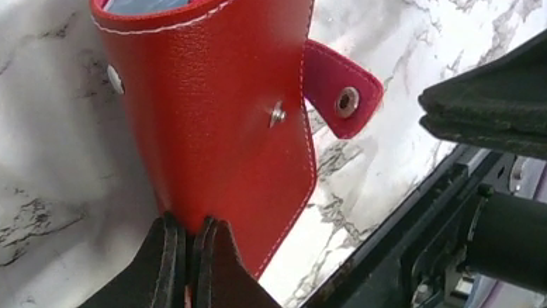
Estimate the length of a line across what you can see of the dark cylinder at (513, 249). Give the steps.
True span ≈ 5.8 cm
Opposite edges: (505, 280), (528, 199)
Span in pixels = √((528 - 505)² + (280 - 199)²) = 84 px
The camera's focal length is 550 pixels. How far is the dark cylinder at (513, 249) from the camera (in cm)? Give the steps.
Depth = focal length × true span / span in pixels = 550 × 5.8 / 84 = 38.0 cm
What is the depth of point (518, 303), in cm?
55.4
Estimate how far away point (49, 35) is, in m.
0.138
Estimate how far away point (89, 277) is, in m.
0.164
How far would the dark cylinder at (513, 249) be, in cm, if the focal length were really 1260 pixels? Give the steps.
Depth = focal length × true span / span in pixels = 1260 × 5.8 / 84 = 87.0 cm
